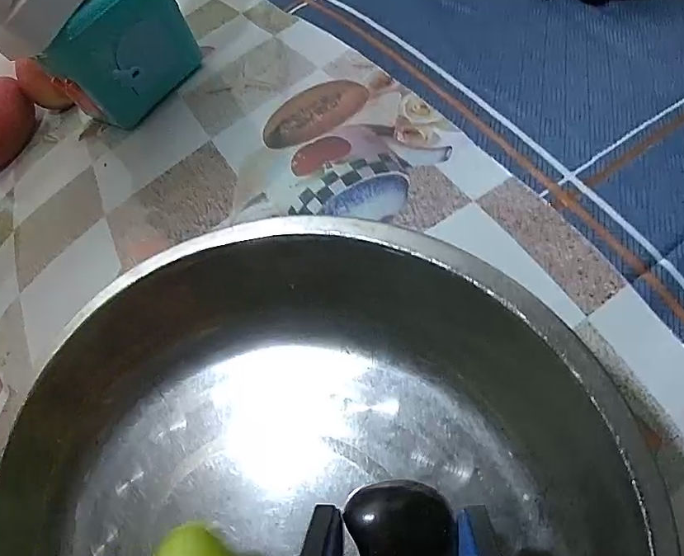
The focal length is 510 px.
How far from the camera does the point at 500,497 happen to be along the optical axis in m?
0.13

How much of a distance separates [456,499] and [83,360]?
14.3 centimetres

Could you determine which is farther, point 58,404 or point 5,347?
point 5,347

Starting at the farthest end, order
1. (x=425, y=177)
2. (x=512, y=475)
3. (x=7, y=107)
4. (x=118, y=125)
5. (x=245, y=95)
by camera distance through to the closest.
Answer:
(x=7, y=107) → (x=118, y=125) → (x=245, y=95) → (x=425, y=177) → (x=512, y=475)

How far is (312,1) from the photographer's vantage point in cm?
30.5

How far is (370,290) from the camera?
15.7 centimetres

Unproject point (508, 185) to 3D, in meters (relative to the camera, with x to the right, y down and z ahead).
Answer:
(0.062, -0.038, 0.186)

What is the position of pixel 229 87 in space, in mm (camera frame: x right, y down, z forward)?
(-65, -112, 273)

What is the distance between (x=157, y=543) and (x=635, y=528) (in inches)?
6.14

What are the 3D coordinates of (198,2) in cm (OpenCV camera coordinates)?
(-12.1, -23.5, 36.6)

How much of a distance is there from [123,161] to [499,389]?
240 millimetres

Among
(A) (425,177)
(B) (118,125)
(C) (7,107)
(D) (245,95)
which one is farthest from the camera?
(C) (7,107)

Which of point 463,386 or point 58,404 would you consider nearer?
point 463,386

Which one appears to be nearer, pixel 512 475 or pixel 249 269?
pixel 512 475

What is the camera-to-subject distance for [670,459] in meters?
0.12

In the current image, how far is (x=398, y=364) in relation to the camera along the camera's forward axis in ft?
0.52

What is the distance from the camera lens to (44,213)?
274 millimetres

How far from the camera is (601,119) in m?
0.19

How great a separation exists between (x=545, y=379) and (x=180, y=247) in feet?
0.42

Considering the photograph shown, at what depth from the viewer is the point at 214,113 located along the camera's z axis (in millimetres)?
264

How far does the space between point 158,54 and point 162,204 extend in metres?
0.11

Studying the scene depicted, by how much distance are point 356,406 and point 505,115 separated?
14.0 centimetres

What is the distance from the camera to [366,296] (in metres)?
0.16
